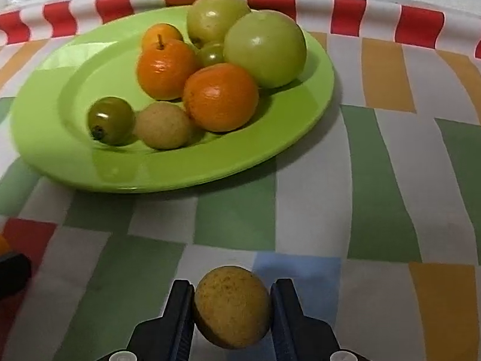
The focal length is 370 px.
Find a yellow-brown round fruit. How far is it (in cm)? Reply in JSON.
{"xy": [232, 315], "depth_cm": 10.2}
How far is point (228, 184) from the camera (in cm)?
18.7
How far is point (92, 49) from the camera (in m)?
0.27
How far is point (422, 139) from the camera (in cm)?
20.5
